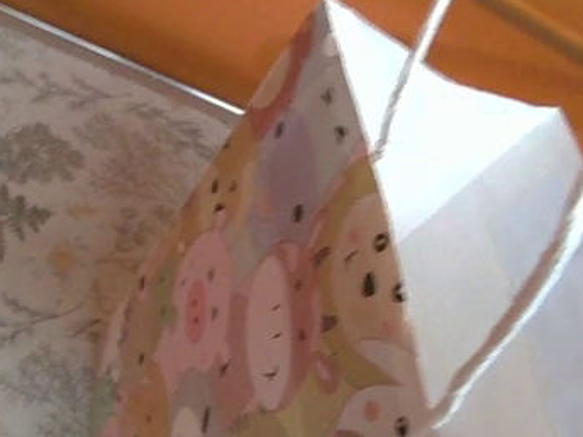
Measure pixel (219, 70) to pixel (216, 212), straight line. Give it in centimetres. 35.9 cm.
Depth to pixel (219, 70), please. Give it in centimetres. 60.0 cm.
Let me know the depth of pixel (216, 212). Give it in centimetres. 26.7 cm.
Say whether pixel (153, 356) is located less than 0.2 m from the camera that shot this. No.
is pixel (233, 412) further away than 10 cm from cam Yes.
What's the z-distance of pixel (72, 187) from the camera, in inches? 18.1 in.
